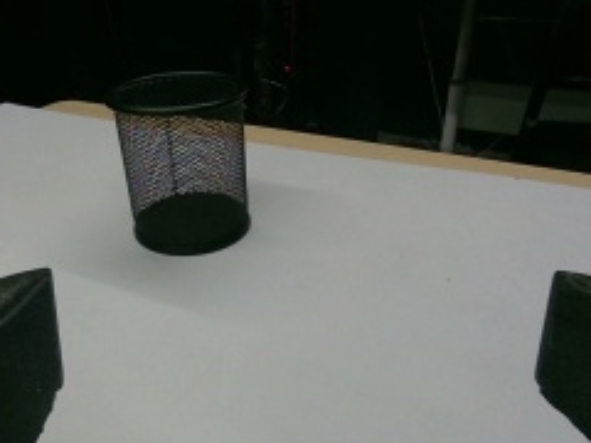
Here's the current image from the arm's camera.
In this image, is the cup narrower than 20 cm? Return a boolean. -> True
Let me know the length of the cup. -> Around 12.6 cm
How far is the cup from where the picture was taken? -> Around 33.1 cm
